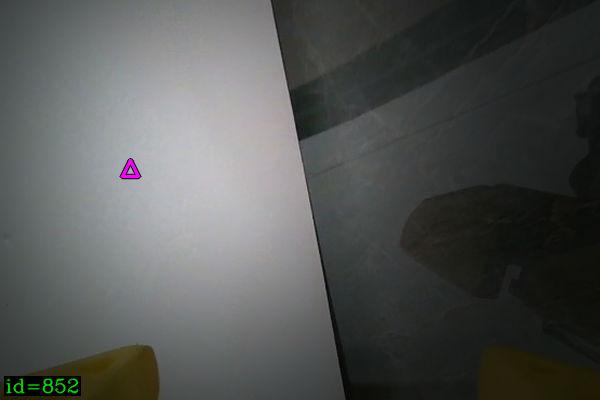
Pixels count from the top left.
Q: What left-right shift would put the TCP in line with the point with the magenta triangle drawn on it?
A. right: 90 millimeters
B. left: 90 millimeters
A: B
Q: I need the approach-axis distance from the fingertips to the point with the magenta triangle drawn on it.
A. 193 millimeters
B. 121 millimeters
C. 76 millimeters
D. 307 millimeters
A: B
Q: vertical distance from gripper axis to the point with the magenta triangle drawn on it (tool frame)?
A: up: 1 millimeter
